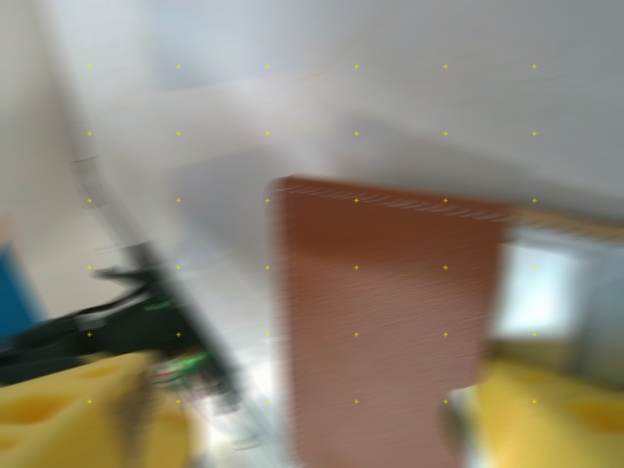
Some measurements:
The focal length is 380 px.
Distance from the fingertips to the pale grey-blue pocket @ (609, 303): 6.3 cm.
